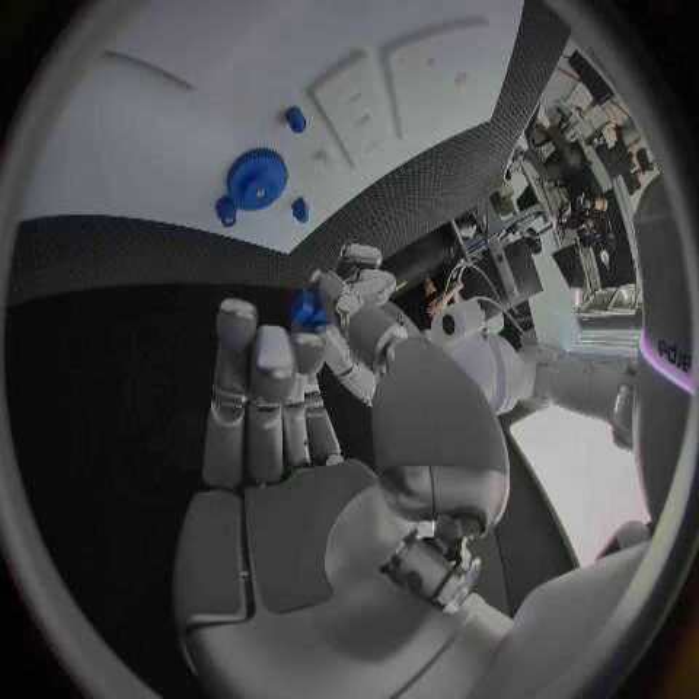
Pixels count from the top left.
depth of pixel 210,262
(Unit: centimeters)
That's 23.4 centimeters.
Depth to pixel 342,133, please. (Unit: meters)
Pixel 342,133 sits about 0.150 meters away.
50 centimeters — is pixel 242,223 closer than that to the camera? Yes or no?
yes
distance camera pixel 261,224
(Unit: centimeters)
I'd estimate 22.8 centimeters.
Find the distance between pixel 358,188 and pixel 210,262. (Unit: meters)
0.234 meters or so.
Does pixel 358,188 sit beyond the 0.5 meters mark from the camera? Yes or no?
no
